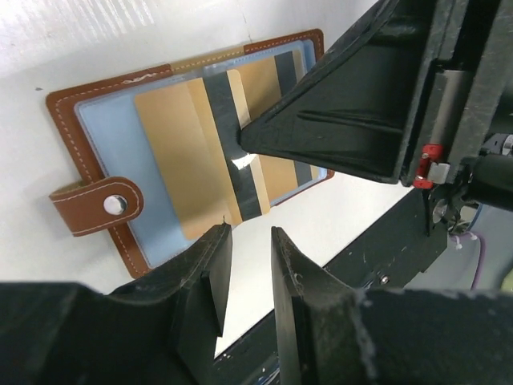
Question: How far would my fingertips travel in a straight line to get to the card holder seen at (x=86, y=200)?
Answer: The gap is 7.3 centimeters.

